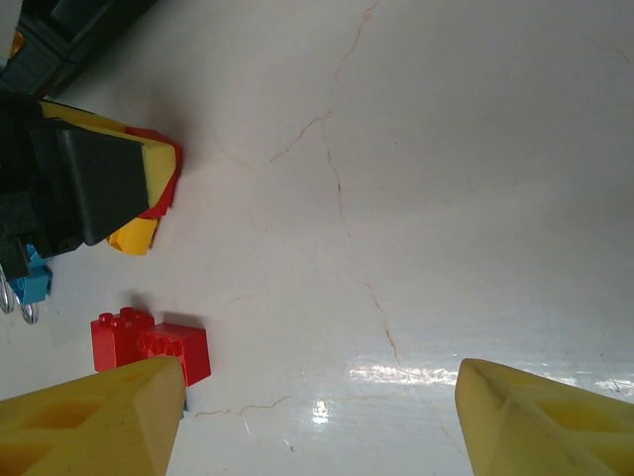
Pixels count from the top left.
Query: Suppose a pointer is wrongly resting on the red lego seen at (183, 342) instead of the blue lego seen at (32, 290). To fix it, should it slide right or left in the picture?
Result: left
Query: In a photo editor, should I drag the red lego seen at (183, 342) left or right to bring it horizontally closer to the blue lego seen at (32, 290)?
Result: left
